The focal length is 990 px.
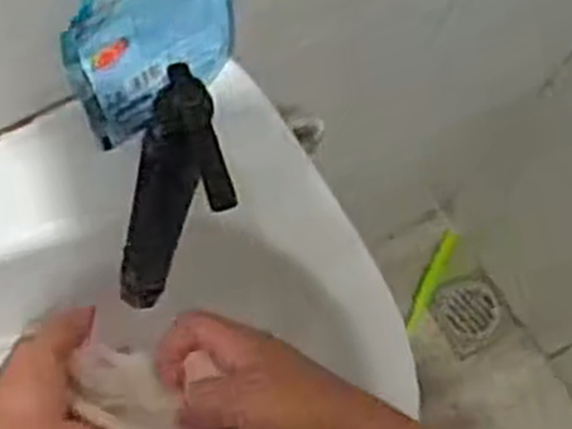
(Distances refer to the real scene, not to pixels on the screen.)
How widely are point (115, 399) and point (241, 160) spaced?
0.16 meters

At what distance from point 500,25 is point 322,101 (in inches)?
10.66

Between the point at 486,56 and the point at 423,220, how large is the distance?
0.27 m

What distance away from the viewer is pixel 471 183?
1.25 metres

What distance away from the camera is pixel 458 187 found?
1271mm

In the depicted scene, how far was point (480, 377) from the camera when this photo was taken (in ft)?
4.66

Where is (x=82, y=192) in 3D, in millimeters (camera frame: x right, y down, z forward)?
(-114, -12, 541)

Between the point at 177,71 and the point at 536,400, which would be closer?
the point at 177,71

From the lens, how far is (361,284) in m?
0.54

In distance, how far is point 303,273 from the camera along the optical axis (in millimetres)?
551

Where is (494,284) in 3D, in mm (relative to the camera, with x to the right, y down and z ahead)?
(263, 92, 1367)

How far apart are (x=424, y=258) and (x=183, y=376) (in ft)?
3.16

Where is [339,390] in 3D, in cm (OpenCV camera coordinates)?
(2.1, 7.7, 44.6)

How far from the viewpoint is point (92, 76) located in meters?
0.49

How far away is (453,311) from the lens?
141.3cm

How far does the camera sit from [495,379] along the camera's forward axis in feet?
4.60

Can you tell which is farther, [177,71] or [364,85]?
[364,85]

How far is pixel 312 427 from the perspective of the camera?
0.43 m

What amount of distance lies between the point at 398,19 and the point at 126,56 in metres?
0.74

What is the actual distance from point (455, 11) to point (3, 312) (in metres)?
0.70
